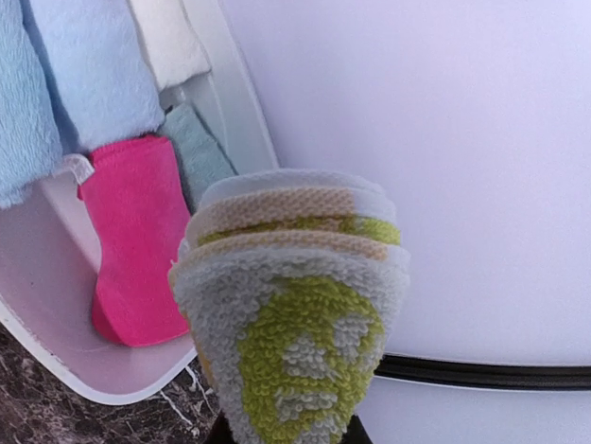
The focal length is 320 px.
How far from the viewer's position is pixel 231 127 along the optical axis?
318mm

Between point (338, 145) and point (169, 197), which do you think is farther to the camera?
point (338, 145)

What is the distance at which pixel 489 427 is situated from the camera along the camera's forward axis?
13.97 inches

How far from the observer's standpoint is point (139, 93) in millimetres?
203

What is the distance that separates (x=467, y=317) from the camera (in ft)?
1.22

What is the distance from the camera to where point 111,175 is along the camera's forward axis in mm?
197

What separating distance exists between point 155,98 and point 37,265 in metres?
0.16

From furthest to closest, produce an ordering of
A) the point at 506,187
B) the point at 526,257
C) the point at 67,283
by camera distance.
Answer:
1. the point at 526,257
2. the point at 506,187
3. the point at 67,283

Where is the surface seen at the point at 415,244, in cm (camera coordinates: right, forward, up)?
(13.2, 33.9, -2.5)

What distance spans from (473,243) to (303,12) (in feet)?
0.91

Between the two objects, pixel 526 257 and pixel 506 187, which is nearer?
pixel 506 187

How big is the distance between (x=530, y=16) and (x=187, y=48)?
0.930 feet

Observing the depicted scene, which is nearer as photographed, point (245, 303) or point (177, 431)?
point (245, 303)

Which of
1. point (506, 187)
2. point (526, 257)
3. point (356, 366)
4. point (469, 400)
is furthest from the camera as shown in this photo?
point (469, 400)

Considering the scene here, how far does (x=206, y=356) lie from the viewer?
6.3 centimetres

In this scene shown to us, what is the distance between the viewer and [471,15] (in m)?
0.18

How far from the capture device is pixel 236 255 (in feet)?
0.20

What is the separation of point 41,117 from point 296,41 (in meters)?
0.21

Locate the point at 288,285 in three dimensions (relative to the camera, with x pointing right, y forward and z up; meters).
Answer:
(-0.001, 0.061, -0.012)

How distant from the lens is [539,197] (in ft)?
0.79

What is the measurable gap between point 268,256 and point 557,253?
34.4cm

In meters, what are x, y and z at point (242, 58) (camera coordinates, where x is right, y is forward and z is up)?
(-0.050, 0.282, 0.158)

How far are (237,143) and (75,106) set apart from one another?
0.571 ft
